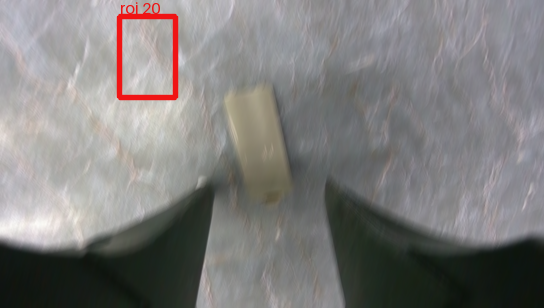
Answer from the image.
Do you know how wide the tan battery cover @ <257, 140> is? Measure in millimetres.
The tan battery cover @ <257, 140> is roughly 25 mm across.
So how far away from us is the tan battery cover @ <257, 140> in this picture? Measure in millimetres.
The tan battery cover @ <257, 140> is at a depth of 138 mm.
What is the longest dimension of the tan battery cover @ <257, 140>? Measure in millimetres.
The estimate for the length of the tan battery cover @ <257, 140> is 64 mm.
